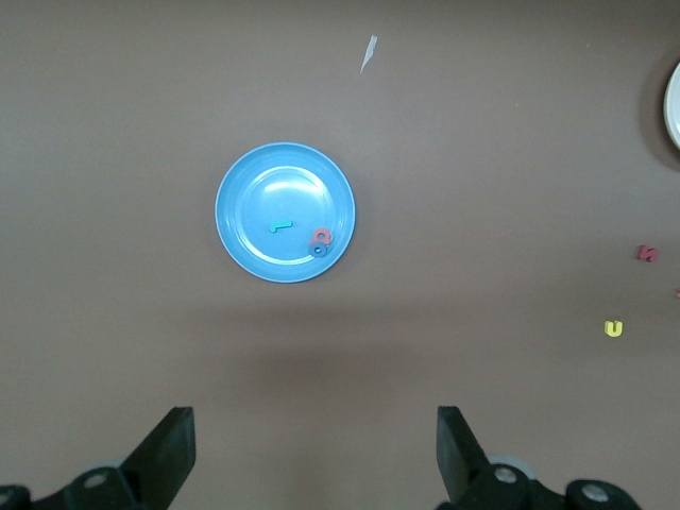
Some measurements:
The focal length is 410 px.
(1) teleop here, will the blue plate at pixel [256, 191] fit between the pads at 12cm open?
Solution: no
